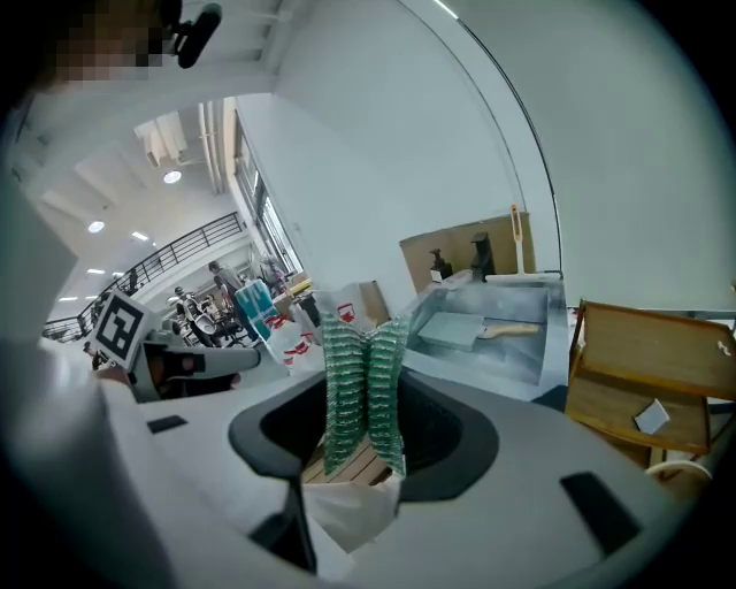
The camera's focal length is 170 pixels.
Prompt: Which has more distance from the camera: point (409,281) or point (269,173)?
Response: Point (269,173) is further away.

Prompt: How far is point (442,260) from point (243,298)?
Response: Somewhere around 238 cm.

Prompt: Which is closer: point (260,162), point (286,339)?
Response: The nearer one is point (286,339).

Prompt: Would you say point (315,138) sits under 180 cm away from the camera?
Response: Yes.

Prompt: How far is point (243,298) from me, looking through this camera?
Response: Estimated at 202 cm.

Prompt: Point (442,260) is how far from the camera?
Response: Roughly 69 cm from the viewpoint.

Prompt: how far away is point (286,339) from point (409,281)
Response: approx 98 cm

